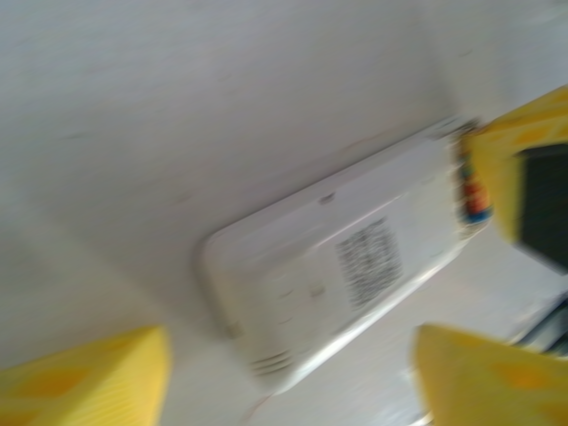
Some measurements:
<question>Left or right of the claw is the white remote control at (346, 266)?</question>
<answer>Right, I think.</answer>
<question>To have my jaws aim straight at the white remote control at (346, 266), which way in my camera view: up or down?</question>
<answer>Up, in its own frame.</answer>
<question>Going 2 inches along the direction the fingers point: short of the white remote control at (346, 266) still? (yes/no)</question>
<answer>no</answer>
